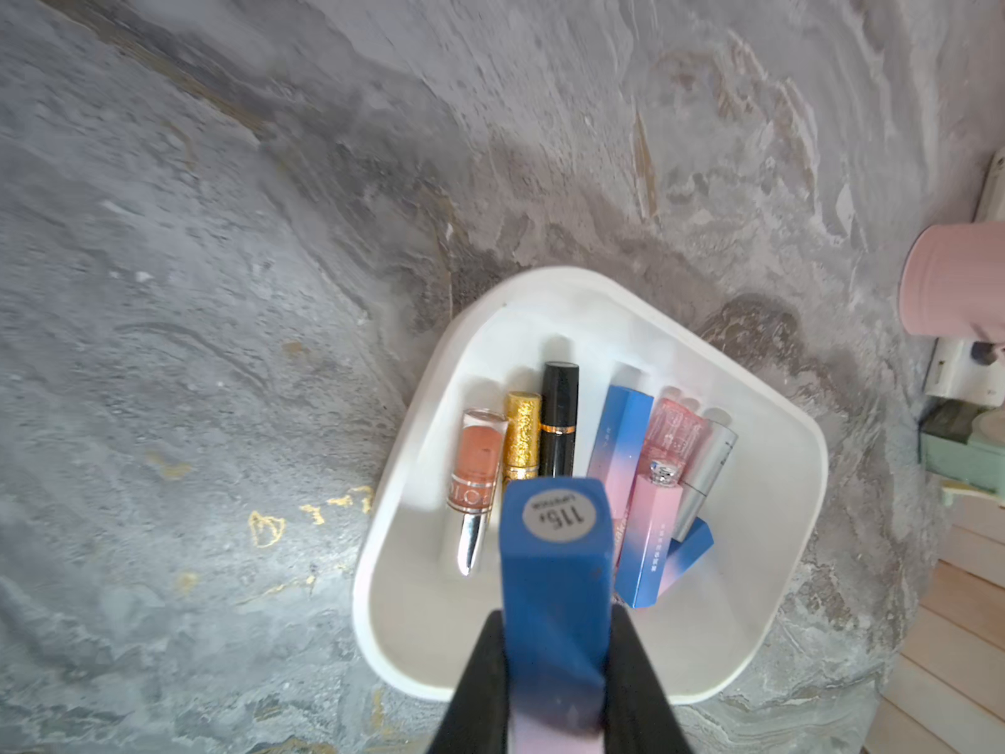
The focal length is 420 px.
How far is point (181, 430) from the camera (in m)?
0.162
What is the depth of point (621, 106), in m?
0.216
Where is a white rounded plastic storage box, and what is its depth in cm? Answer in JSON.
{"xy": [556, 312], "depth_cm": 21.2}
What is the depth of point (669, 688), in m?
0.232
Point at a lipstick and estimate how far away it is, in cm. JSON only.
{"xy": [481, 441], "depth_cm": 20.1}
